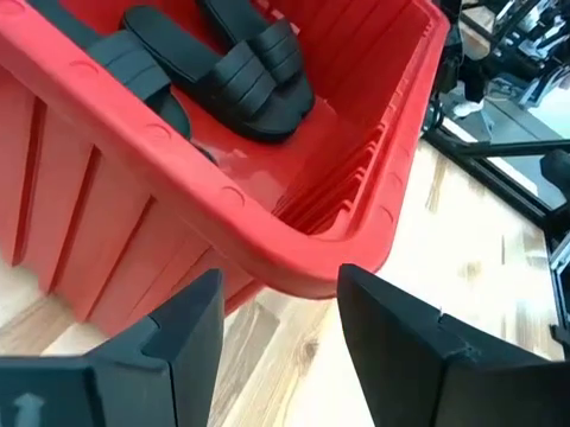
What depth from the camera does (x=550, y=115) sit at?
380.0 centimetres

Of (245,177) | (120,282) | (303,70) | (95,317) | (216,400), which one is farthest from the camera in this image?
(303,70)

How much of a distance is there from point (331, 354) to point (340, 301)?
292 mm

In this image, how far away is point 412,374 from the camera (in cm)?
7.0

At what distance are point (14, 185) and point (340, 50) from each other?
1.778 feet

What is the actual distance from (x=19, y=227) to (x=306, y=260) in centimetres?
19.0

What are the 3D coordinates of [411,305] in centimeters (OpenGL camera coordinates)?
(2.5, -1.9, -8.0)

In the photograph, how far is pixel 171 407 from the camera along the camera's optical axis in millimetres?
56

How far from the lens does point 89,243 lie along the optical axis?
7.67 inches

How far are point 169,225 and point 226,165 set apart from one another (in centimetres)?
30.5

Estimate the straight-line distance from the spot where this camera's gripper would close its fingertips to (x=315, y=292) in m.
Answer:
0.020

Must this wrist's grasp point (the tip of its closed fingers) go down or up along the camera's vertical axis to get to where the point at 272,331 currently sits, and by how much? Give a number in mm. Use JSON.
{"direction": "down", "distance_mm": 90}

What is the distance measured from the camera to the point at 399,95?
0.293 m

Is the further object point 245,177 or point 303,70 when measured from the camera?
point 303,70

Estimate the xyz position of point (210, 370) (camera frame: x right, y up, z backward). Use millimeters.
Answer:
(-17, -35, -83)

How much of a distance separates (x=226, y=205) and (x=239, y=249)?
0.014 meters

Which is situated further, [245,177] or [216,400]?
[245,177]

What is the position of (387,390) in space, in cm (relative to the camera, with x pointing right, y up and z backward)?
(2.1, -3.6, -7.9)

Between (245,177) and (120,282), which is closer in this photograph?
(120,282)

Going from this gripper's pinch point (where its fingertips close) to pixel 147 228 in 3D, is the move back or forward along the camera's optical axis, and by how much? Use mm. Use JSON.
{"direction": "forward", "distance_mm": 50}

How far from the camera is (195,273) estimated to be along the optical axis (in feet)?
0.531

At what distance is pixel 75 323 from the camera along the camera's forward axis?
0.270 metres

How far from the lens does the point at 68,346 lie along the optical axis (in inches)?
10.18

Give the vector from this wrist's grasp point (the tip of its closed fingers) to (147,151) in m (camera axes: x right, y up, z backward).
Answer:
(-0.043, 0.040, -0.007)

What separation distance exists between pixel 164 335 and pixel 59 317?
256 mm

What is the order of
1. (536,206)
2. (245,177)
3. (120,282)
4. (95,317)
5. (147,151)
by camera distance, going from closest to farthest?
(147,151), (120,282), (95,317), (245,177), (536,206)

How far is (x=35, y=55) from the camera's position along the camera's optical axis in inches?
4.55
